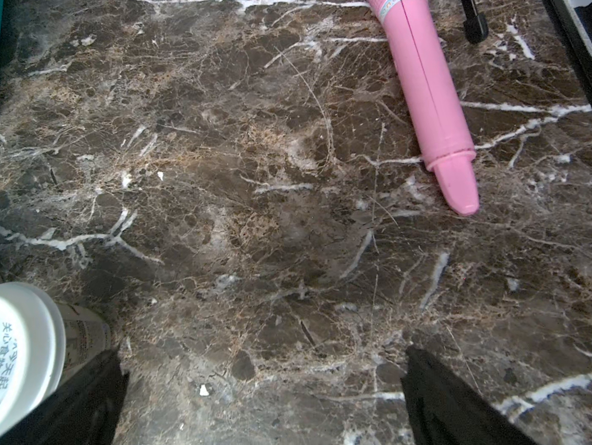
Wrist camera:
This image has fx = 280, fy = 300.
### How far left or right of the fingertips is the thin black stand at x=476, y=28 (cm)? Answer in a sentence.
Lining my fingers up with the thin black stand at x=476, y=28 takes a sideways move of 18.8 cm to the right.

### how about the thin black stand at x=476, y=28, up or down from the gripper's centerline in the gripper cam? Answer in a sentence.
Judging by the wrist camera, the tool tip reaches alignment with the thin black stand at x=476, y=28 by moving up.

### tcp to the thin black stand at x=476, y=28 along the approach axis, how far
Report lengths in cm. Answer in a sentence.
To be level with the thin black stand at x=476, y=28, the gripper must still advance 22.5 cm.

